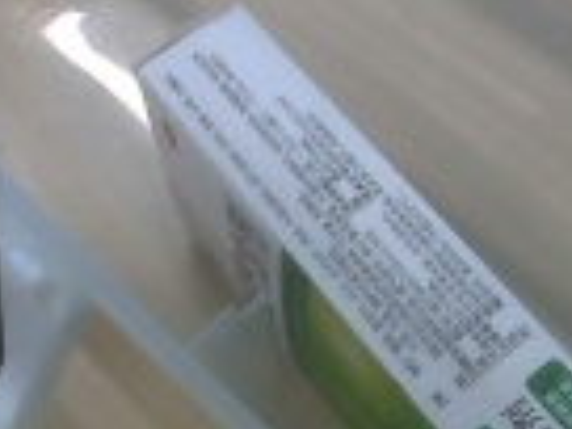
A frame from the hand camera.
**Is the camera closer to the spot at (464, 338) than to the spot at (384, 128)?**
Yes.

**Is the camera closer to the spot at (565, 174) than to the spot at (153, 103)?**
No.

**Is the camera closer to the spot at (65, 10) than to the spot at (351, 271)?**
No.

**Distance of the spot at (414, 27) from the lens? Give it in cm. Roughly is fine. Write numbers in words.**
Thirty-one centimetres.

